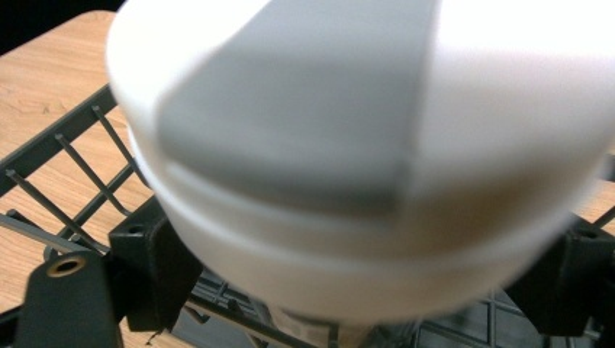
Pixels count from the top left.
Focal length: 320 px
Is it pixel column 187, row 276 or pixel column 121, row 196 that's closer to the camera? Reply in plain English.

It's pixel column 187, row 276.

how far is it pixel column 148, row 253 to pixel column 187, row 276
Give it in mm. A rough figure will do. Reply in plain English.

It's about 18 millimetres.

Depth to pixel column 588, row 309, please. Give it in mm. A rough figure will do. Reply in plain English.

About 64 millimetres.

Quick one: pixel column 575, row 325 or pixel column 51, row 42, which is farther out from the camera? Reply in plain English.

Probably pixel column 51, row 42.

